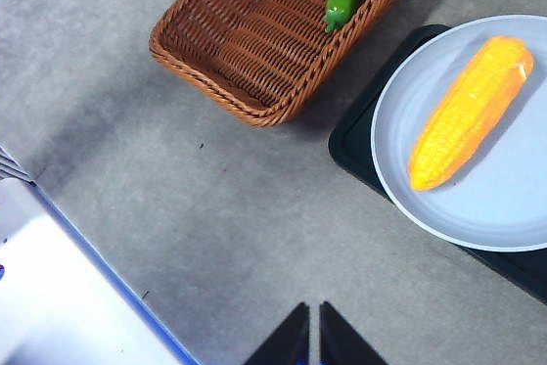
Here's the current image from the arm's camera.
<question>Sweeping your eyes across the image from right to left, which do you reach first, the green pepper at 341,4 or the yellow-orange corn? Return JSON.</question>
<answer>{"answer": "the yellow-orange corn"}</answer>
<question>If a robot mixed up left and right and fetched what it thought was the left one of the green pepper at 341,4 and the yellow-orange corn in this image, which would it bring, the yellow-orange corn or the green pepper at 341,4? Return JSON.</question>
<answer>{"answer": "the yellow-orange corn"}</answer>
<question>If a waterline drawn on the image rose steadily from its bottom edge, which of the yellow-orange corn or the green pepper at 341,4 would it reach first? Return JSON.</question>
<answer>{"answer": "the yellow-orange corn"}</answer>
